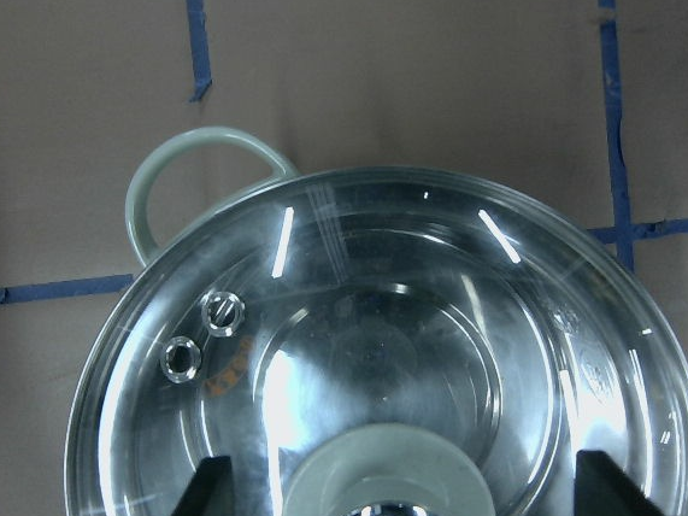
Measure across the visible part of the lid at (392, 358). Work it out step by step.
Real size ≈ 21.9 cm
Edge pixels: (88, 360), (683, 358)
Apparent size = √((683 - 88)² + (360 - 358)²) = 595 px
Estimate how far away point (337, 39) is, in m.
0.328
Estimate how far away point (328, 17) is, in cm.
32.7
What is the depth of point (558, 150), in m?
0.333
